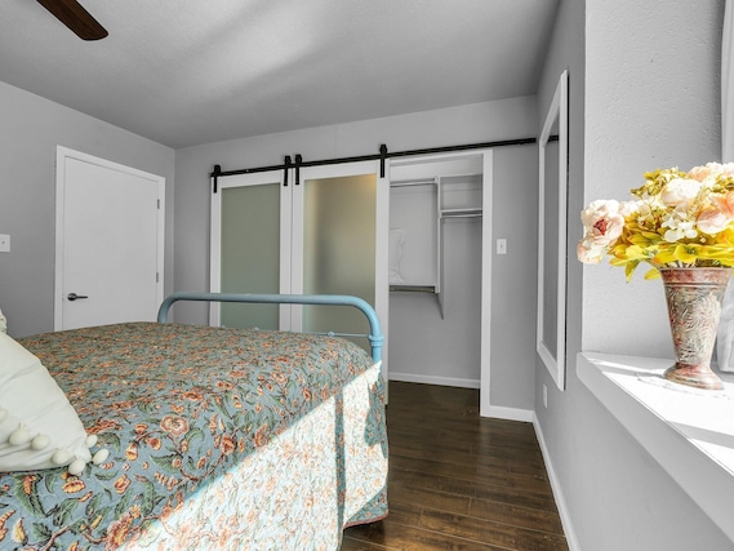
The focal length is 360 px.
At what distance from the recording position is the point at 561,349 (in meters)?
1.58

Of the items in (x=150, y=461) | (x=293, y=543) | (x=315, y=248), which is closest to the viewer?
(x=150, y=461)

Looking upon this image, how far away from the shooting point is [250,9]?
1.86 metres

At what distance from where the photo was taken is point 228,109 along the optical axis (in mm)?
3046

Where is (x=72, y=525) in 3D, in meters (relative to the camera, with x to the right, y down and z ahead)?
(-0.43, 0.37, 0.55)

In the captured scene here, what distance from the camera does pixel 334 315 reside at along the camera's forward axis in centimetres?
327

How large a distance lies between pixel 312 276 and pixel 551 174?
2118 mm

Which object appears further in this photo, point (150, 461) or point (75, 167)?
point (75, 167)

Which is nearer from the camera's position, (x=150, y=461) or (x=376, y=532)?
(x=150, y=461)

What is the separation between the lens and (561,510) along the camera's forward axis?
161 cm

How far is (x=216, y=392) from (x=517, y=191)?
8.39 ft

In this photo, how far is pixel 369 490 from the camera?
1550 mm

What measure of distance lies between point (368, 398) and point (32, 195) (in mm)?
3035

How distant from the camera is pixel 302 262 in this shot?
339 centimetres

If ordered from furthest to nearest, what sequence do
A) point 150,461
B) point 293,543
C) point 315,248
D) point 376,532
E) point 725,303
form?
point 315,248 > point 376,532 > point 293,543 > point 725,303 > point 150,461

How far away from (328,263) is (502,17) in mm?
2179

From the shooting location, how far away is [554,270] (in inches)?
78.2

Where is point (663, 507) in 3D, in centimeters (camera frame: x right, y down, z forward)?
(64, 50, 75)

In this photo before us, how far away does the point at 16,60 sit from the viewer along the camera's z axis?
2.38m

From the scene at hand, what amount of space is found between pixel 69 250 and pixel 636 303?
3815 millimetres

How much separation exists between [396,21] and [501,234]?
1.61 meters

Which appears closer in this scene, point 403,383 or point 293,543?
point 293,543

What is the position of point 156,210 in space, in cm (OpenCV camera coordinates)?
(-215, -66, 379)
